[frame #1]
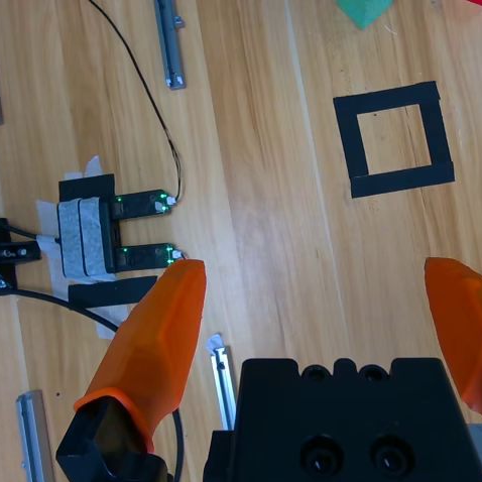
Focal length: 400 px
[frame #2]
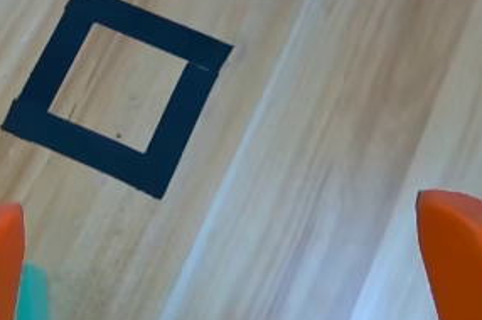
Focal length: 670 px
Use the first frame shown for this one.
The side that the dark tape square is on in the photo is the right.
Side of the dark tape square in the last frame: left.
